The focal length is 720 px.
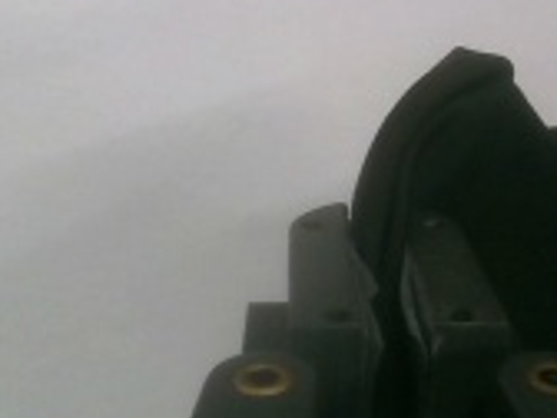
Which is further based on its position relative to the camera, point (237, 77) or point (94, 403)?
point (237, 77)

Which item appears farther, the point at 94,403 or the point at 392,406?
the point at 94,403

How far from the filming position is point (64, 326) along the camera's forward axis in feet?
0.48

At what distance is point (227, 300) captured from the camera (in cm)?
16.4

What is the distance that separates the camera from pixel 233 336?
159 mm

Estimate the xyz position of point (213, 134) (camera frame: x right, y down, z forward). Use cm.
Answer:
(-1.7, -2.0, 19.3)

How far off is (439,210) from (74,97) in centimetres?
10.3

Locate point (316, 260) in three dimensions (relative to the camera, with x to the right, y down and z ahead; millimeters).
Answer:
(5, 7, 96)

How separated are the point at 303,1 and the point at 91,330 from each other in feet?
0.47

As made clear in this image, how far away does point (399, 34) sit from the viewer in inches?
10.02

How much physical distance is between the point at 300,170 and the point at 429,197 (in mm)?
79

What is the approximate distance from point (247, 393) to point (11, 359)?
0.272 feet

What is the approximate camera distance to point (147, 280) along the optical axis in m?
0.16

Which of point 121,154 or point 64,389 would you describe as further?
point 121,154

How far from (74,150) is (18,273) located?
3.6cm

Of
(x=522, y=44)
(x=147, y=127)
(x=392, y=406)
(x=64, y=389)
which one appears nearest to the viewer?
(x=392, y=406)

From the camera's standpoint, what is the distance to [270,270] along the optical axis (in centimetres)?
17.3

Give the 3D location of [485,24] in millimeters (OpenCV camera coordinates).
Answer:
(82, -72, 281)

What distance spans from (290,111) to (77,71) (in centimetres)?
6.0

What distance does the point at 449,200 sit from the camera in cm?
12.4

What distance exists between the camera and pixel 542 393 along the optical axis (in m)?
0.07

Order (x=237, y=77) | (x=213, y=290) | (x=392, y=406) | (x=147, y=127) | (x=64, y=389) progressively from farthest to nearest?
(x=237, y=77) > (x=147, y=127) > (x=213, y=290) > (x=64, y=389) > (x=392, y=406)

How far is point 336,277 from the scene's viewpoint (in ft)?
0.30
